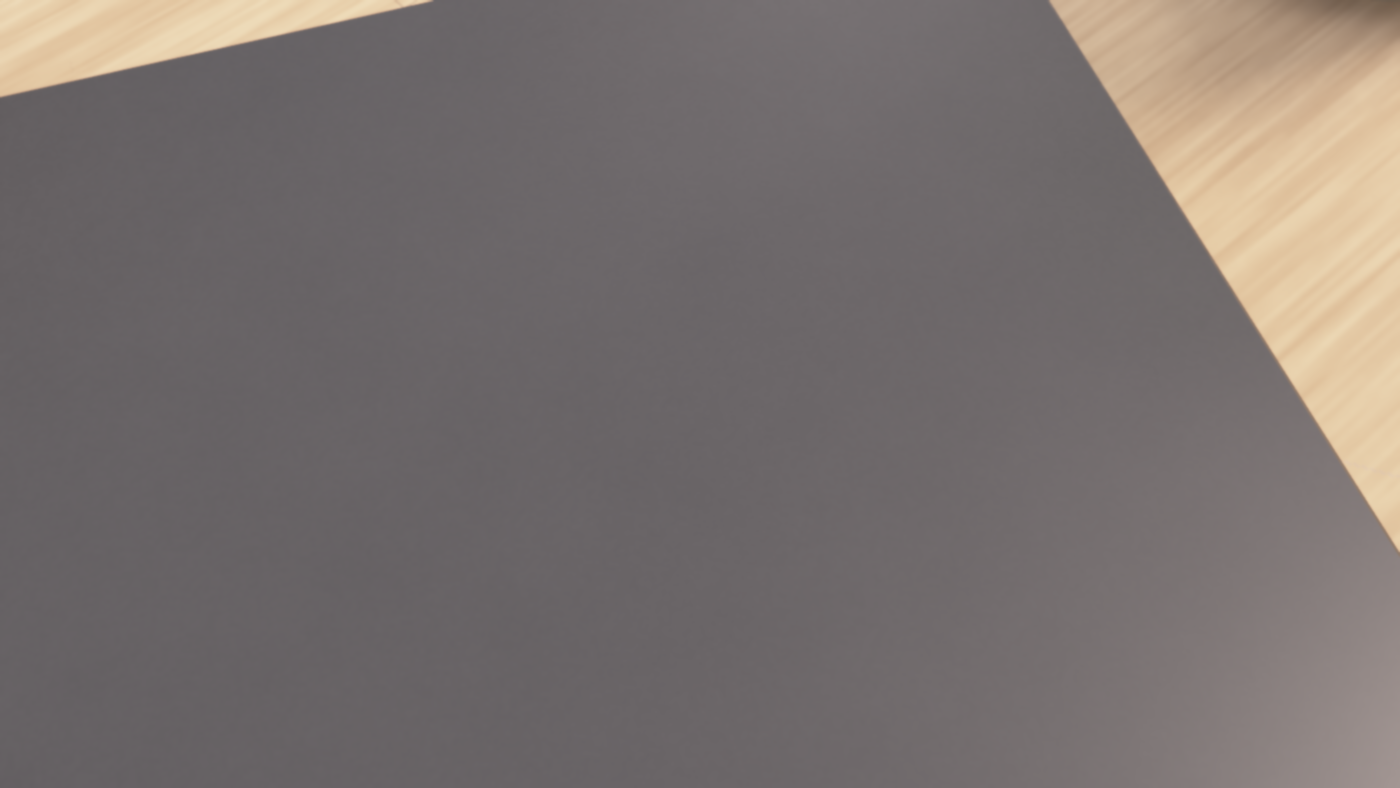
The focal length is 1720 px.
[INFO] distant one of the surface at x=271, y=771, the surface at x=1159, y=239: The surface at x=1159, y=239
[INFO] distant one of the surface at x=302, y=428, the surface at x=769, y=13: The surface at x=769, y=13
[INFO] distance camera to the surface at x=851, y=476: 18.2 cm
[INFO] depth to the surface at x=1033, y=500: 18.0 cm
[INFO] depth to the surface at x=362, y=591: 17.6 cm
